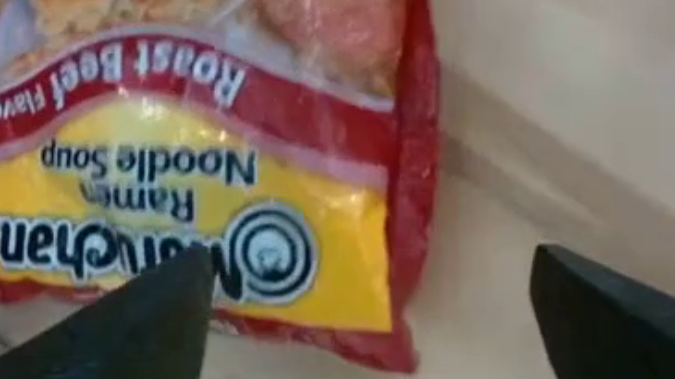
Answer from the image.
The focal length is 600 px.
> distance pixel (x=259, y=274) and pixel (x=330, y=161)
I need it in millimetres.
About 31 mm
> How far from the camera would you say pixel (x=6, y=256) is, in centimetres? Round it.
About 17 cm
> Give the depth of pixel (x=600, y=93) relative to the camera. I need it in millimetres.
About 148 mm
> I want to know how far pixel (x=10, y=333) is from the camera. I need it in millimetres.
About 193 mm
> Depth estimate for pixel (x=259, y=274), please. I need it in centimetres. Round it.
About 14 cm
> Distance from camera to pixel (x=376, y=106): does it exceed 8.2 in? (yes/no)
No
